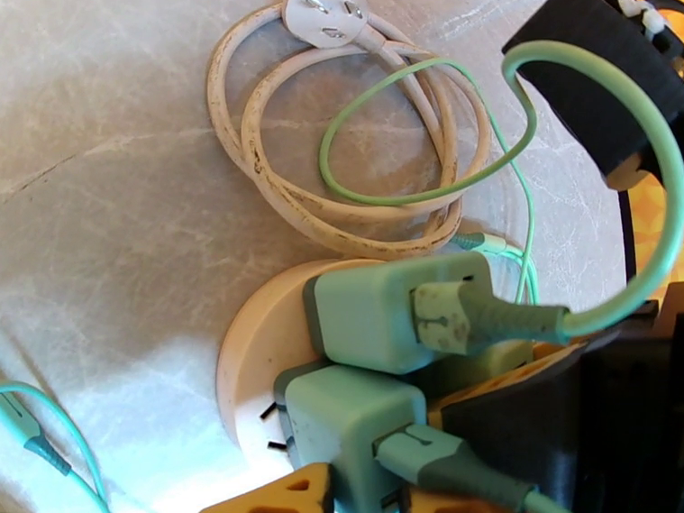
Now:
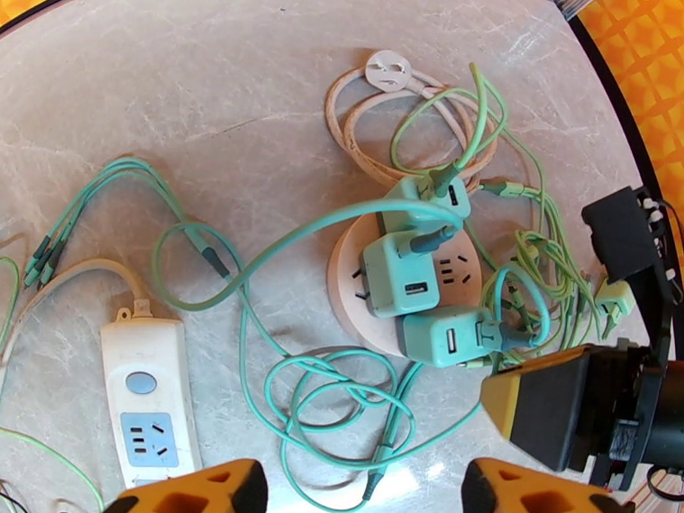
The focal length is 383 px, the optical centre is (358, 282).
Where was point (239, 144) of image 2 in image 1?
[45, 215]
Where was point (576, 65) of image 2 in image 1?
hidden
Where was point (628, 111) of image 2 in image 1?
hidden
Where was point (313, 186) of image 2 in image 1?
[176, 293]
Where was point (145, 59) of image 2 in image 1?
out of view
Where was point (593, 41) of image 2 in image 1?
hidden
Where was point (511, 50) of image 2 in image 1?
[504, 26]
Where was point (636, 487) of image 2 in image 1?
out of view
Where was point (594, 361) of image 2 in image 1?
moved
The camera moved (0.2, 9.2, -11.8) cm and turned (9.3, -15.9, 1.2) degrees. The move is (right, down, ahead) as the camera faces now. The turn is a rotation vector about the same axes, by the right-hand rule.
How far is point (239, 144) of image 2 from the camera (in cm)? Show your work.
Match in image 1: (45, 215)
Lens distortion: too large to triangulate
Estimated depth ≈ 24.3 cm
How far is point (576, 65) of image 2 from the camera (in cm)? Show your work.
Match in image 1: hidden, so can't triangulate
Estimated depth ≈ 37.6 cm
